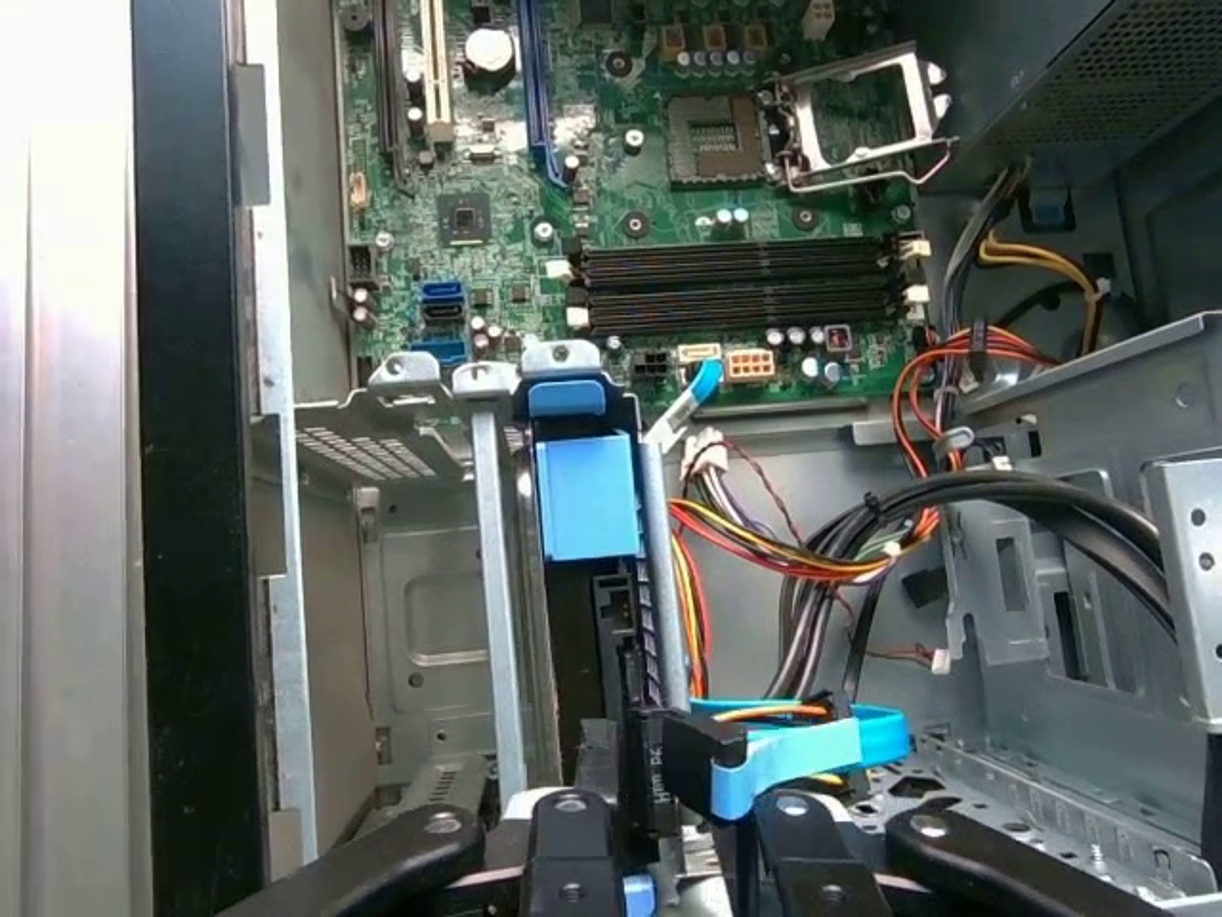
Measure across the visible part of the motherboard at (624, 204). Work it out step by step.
True size ≈ 24.4 cm
Edge pixels: (348, 204), (911, 204)
Size in the image = 911 − 348 = 563 px
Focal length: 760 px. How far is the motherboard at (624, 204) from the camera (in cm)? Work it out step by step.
Depth = focal length × true size ÷ size in the image = 760 × 24.4 ÷ 563 = 32.9 cm
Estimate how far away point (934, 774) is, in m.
0.29
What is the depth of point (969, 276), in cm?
33.7
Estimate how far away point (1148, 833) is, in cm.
19.7
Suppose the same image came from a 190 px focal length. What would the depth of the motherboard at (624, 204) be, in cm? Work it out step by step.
Depth = focal length × true size ÷ size in the image = 190 × 24.4 ÷ 563 = 8.2 cm
